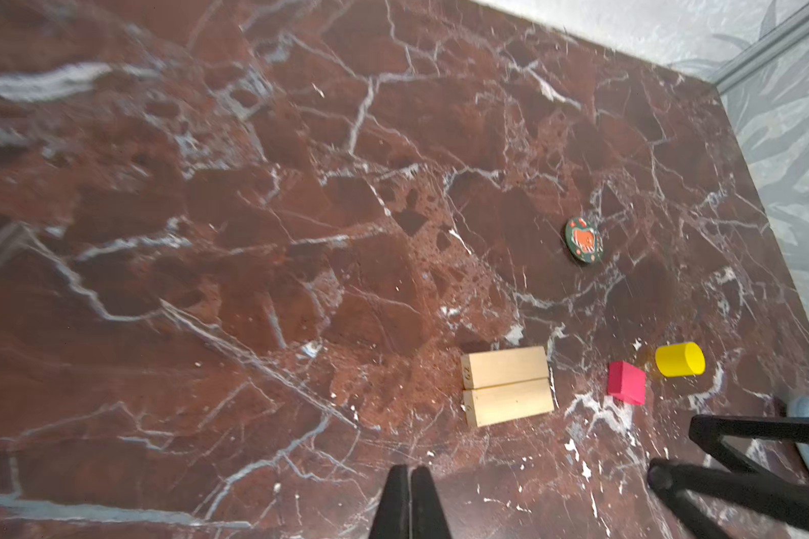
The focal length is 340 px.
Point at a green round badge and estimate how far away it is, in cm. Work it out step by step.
Location: (584, 241)
Edges: (572, 217), (594, 261)
Span in the image = √((594 - 572)² + (261 - 217)²) = 49 px
True span ≈ 4.9 cm
Distance = focal length × true span / span in the image = 340 × 4.9 / 49 = 34.0 cm
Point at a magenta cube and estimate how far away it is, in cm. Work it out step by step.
Location: (628, 380)
Edges: (608, 383), (645, 383)
Span in the image = 645 - 608 = 37 px
True span ≈ 3.6 cm
Distance = focal length × true span / span in the image = 340 × 3.6 / 37 = 33.1 cm
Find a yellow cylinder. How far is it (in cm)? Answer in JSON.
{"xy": [679, 360], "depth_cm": 34.4}
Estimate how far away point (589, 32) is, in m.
0.51
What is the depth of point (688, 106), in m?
0.55
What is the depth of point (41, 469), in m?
0.17
